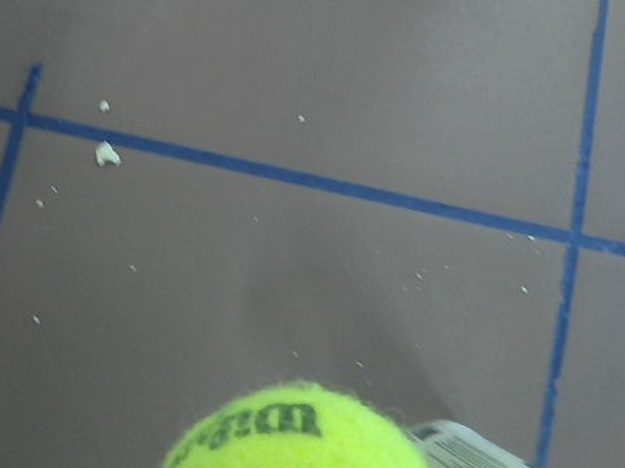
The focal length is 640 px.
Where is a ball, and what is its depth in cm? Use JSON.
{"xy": [300, 450], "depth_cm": 13.3}
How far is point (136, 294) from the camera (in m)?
0.430
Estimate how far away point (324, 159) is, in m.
0.454
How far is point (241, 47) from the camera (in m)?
0.456
